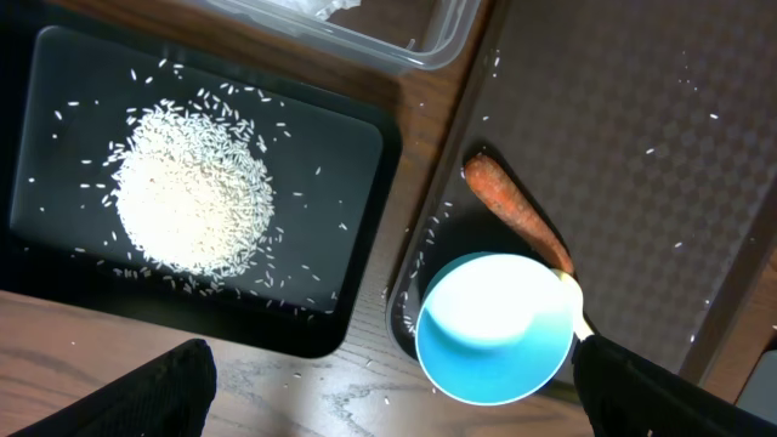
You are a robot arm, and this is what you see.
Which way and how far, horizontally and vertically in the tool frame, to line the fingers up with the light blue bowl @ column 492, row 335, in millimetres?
86 millimetres right; 164 millimetres down.
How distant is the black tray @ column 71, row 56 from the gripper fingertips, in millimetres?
318 millimetres.
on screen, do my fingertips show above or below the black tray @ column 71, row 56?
Below.
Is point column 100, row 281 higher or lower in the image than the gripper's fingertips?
Higher.
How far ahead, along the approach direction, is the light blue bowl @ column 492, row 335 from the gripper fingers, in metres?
0.186 metres.
